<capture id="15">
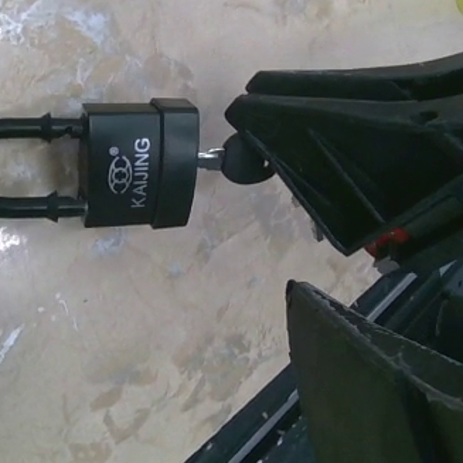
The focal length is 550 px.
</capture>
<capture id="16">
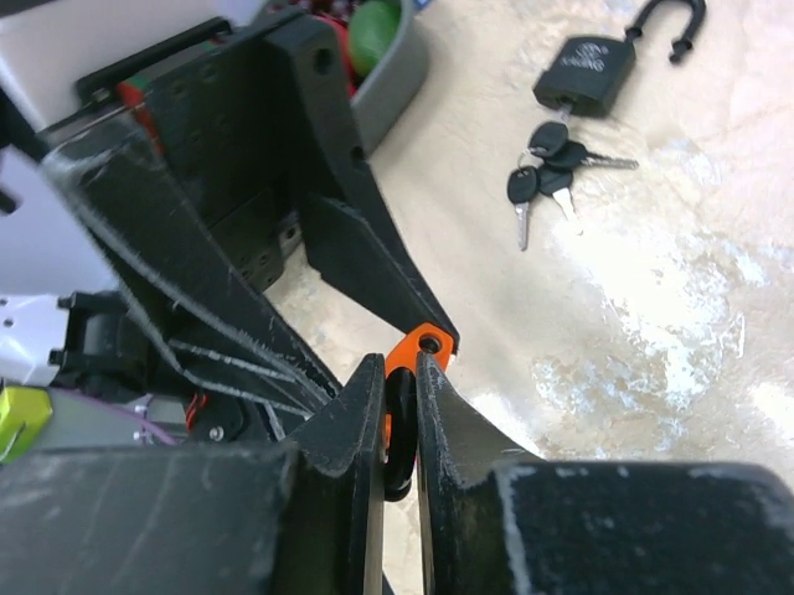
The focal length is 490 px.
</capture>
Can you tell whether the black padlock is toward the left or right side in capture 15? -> Left.
